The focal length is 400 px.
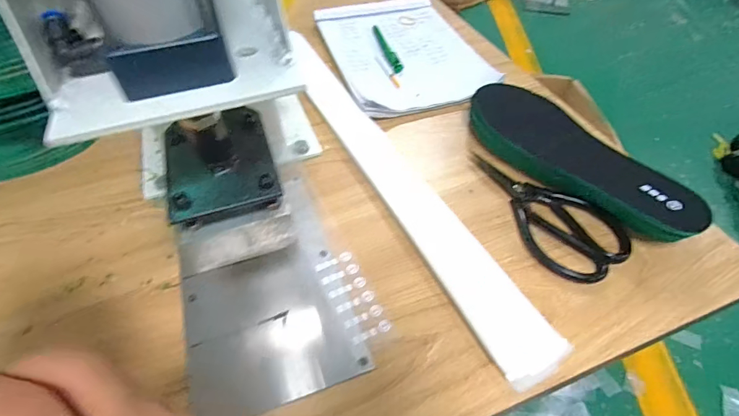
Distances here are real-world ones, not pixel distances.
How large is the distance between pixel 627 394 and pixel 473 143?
94.2 centimetres

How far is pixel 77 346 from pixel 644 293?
1.644 ft

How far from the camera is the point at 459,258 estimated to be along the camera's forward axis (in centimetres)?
38.2

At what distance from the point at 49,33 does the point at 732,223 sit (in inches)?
79.34

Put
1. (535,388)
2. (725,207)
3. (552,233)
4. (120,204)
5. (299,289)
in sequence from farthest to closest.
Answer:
(725,207), (120,204), (552,233), (299,289), (535,388)

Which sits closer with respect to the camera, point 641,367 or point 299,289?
point 299,289

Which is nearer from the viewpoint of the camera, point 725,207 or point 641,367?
point 641,367

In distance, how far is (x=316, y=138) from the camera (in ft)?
1.650

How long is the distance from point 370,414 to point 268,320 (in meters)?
0.118

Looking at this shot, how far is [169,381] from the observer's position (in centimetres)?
31.5

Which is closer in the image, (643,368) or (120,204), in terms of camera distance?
(120,204)

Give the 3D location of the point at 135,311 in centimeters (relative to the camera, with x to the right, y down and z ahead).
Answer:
(-21.1, 9.4, 35.9)

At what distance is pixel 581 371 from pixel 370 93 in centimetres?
40.7

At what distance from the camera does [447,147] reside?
49.5cm

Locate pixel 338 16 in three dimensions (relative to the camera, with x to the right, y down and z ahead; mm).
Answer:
(-55, -335, 693)

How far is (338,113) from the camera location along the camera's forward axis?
1.726 feet

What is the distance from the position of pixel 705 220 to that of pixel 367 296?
31.2cm

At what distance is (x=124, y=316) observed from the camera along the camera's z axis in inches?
14.03

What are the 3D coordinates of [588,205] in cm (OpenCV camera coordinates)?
(22.8, -0.3, 41.3)

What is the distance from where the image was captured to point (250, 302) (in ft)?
1.181

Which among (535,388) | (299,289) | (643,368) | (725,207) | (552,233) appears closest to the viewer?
(535,388)

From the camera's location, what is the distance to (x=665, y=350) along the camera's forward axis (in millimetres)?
1080

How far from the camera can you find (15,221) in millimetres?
449
